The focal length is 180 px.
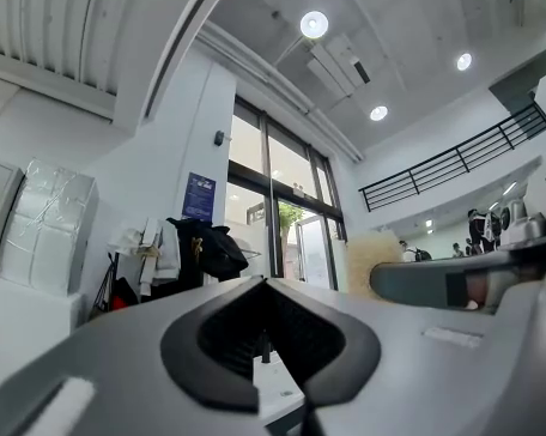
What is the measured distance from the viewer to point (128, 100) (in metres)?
0.959

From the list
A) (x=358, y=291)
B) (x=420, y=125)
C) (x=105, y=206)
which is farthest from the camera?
(x=420, y=125)

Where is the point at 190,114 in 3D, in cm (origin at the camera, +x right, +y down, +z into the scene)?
(-101.8, -126.9, 185.6)

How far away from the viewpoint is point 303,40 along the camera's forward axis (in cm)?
267.1

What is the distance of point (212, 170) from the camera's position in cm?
187.1

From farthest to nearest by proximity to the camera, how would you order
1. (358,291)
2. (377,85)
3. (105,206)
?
(377,85) → (105,206) → (358,291)

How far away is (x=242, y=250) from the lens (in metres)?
1.505

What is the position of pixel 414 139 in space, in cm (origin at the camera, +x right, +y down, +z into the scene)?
(474.0, -238.9, 474.9)

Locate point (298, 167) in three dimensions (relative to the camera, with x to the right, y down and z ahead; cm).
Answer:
(64.2, -123.6, 425.6)

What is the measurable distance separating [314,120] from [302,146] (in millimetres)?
820

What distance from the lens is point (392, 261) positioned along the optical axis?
137 mm

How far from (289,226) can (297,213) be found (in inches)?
17.44

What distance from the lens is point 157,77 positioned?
102.3 cm

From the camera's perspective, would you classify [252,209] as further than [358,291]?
Yes

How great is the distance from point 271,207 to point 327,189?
2.701 m

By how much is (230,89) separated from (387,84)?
4616mm

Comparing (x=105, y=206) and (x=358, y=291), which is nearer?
(x=358, y=291)

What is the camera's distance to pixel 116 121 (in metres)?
1.114

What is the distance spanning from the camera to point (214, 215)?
174.1cm

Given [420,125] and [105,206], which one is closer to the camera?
[105,206]

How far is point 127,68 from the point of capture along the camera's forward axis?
0.731 meters

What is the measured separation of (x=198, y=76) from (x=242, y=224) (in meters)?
2.418

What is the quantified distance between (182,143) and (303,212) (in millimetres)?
2865
